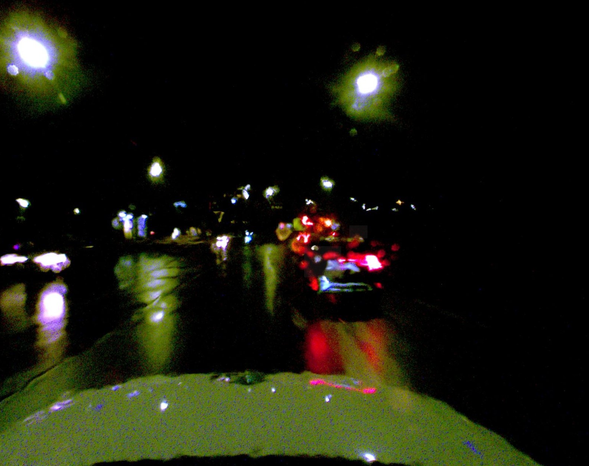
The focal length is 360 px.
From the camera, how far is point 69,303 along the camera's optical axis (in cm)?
771

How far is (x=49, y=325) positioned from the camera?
19.0 ft

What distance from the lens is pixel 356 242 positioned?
7.93m

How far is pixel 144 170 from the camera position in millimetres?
37190

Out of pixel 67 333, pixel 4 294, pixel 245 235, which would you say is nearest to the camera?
pixel 67 333

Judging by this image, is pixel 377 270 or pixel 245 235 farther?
pixel 245 235

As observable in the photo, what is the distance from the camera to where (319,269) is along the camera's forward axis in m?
7.75

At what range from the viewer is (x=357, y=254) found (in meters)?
7.78

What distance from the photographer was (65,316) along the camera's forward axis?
21.5ft

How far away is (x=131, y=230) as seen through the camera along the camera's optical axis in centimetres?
6862

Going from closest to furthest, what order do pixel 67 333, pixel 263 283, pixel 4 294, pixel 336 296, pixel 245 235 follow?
pixel 67 333 < pixel 336 296 < pixel 4 294 < pixel 263 283 < pixel 245 235

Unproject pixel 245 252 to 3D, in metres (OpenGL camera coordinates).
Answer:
(-7.64, -2.98, -55.48)

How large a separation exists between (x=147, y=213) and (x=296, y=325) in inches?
1666

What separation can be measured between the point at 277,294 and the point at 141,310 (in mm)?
3881

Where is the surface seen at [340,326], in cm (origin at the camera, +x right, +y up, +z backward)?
(90, -185, -749)

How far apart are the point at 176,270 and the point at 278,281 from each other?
5862 millimetres

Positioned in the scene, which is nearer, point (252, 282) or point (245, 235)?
point (252, 282)

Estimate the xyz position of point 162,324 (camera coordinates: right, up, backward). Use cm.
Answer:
(-242, -165, -627)

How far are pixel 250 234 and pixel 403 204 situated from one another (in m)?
36.4

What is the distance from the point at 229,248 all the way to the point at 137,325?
164 feet

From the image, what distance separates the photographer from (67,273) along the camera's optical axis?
12705 mm

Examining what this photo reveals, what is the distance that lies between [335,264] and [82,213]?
6467 centimetres

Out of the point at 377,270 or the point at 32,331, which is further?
the point at 377,270
